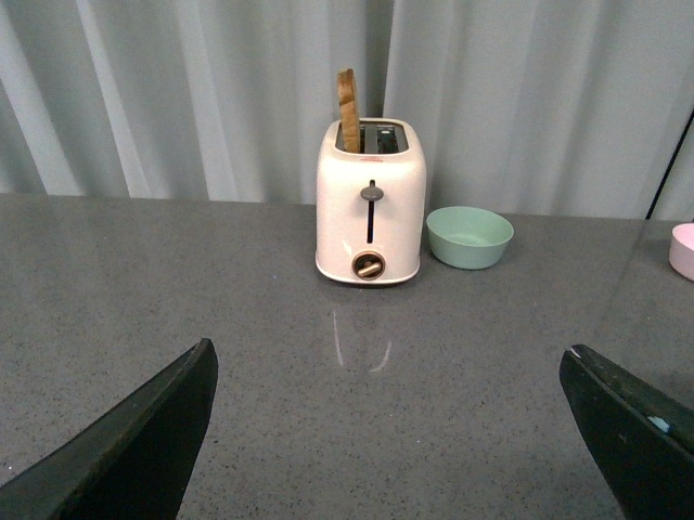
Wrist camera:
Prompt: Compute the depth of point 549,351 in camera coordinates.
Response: Depth: 18.1 inches.

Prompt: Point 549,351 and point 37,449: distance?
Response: Close to 19.1 inches.

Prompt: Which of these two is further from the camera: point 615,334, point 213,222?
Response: Point 213,222, I'd say.

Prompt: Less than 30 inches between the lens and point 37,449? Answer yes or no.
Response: yes

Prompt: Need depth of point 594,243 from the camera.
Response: 26.5 inches from the camera.

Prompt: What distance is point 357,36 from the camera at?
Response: It's roughly 23.9 inches from the lens.

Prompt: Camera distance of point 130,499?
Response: It's about 2.7 inches away.

